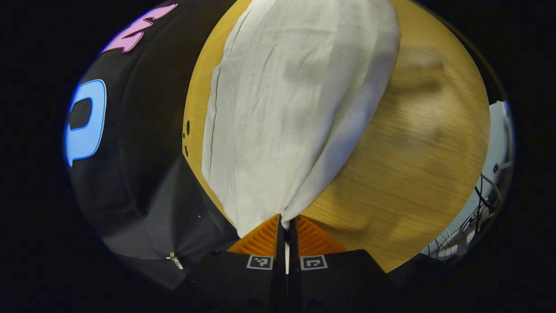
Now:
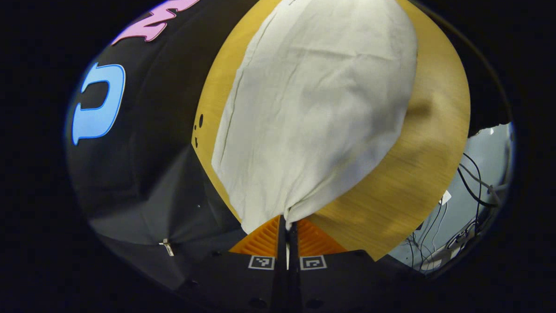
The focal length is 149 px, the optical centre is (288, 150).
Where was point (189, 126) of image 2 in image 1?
[178, 135]
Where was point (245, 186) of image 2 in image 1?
[238, 193]
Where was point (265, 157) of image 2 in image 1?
[253, 158]
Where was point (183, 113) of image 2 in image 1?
[170, 122]
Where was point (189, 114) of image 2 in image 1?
[177, 122]
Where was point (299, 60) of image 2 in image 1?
[276, 42]
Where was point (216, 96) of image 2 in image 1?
[199, 99]
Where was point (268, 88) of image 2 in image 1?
[248, 80]
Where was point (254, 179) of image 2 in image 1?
[245, 185]
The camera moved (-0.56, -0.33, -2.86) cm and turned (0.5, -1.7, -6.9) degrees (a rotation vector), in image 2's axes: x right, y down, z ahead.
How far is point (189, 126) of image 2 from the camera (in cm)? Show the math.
Same point in image 1: (178, 135)
Lens distortion: too large to triangulate
Depth ~ 58.1 cm
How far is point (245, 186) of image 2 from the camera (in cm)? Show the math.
Same point in image 1: (238, 193)
Lens distortion: too large to triangulate
Depth ~ 23.1 cm
